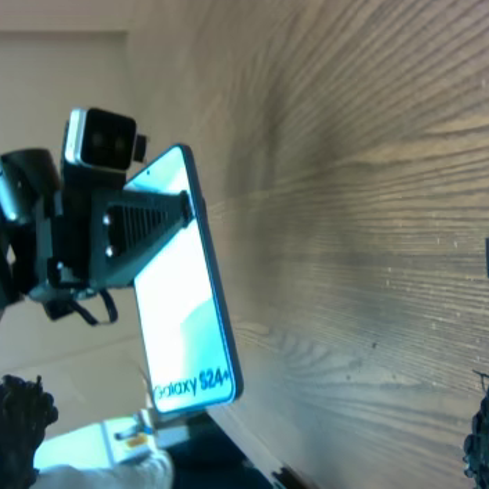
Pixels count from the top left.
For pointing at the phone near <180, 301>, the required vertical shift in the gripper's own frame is down.
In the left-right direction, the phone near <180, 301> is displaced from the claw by 5 cm to the left.
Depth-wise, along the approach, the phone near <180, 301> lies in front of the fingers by 15 cm.
